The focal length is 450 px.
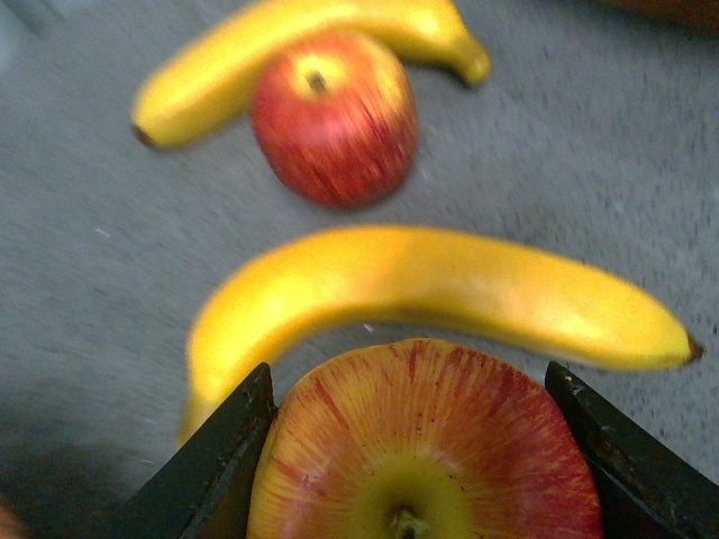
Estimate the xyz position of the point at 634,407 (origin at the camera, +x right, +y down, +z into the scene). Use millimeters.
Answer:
(103, 49, 166)

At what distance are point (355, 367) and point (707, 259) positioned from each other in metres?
0.18

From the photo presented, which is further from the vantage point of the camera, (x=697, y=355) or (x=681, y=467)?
(x=697, y=355)

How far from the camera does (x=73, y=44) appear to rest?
325 millimetres

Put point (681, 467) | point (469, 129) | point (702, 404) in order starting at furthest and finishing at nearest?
point (469, 129)
point (702, 404)
point (681, 467)

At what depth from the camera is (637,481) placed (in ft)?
0.21

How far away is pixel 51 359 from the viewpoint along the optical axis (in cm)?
21.6

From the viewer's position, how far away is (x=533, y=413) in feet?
0.24

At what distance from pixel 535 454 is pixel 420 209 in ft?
0.51

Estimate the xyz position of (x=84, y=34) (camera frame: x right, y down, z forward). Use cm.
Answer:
(-20.3, -17.9, 32.8)

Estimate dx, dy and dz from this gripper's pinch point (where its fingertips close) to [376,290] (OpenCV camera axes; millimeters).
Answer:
(-4, -13, 64)

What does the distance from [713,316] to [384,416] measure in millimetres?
167

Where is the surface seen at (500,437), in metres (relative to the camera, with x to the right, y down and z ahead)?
(0.023, 0.026, 0.071)

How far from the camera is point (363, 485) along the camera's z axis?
70 millimetres

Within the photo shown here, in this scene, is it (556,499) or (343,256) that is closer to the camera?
(556,499)

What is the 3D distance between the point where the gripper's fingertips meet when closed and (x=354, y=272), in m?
0.07

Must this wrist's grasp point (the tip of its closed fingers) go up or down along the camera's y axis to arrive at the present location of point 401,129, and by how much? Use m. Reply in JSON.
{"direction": "up", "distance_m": 0.077}

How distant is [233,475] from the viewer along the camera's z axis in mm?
67

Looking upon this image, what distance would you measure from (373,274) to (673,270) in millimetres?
125

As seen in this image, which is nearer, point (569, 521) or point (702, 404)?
point (569, 521)

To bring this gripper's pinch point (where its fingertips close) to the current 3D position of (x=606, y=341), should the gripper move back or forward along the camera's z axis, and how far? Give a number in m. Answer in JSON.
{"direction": "forward", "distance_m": 0.047}

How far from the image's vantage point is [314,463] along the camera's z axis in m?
0.07

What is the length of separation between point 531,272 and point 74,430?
0.20 metres

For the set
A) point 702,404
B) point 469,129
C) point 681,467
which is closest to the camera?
point 681,467

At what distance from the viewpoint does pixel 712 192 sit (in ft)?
0.63

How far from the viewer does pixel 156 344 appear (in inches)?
8.30
